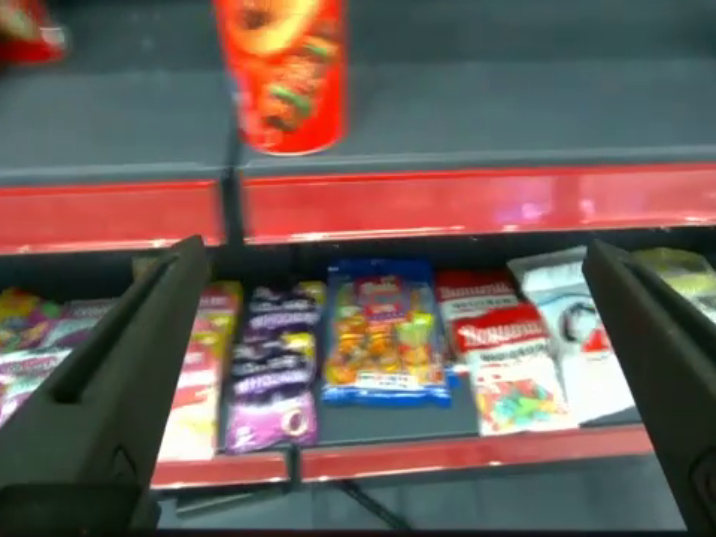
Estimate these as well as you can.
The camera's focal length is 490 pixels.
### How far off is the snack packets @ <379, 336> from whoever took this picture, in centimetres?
64.8 centimetres.

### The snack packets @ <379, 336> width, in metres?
0.156 metres.

